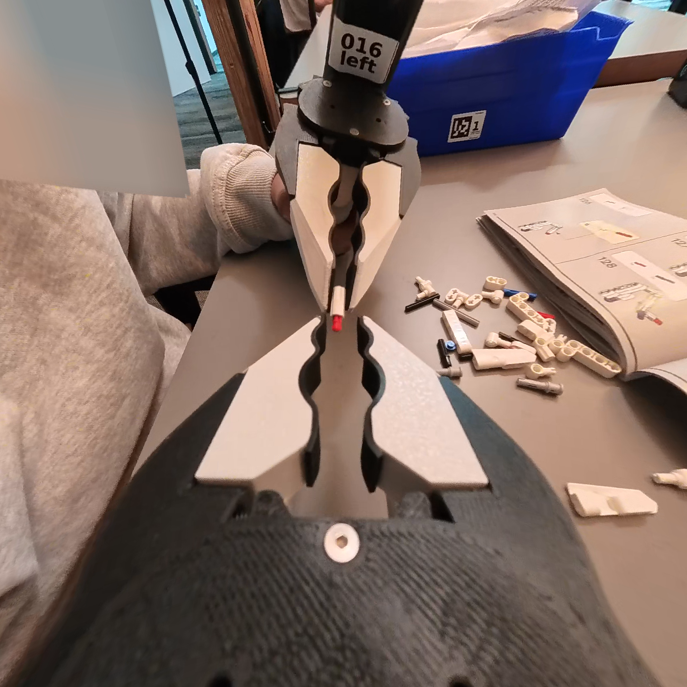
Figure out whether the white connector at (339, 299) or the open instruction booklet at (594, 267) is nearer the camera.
The closer one is the white connector.
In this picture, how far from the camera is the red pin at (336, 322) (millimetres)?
About 151 millimetres from the camera.
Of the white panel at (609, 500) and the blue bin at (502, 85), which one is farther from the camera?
the blue bin
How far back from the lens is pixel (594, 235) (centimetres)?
Roughly 24 centimetres.
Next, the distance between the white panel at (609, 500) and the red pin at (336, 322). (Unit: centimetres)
approx 16 centimetres
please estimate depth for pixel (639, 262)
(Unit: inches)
Around 8 inches.
